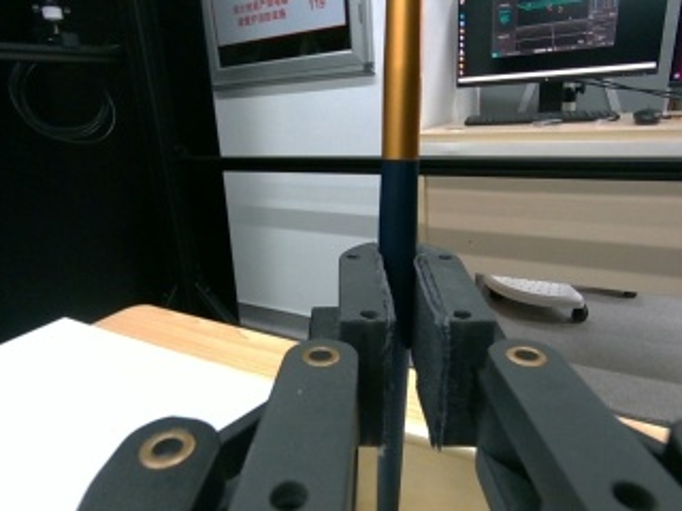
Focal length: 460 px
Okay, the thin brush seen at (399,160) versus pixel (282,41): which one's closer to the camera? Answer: The thin brush seen at (399,160), I think.
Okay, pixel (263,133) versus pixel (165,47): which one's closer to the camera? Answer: Pixel (165,47), I think.
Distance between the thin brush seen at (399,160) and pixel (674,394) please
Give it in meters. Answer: About 1.60 m.
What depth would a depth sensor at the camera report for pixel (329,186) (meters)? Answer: 1.54 m, roughly.
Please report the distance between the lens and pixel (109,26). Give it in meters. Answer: Around 1.35 m.
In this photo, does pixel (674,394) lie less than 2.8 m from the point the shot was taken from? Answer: yep
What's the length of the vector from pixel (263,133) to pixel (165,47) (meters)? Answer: Just about 0.38 m.
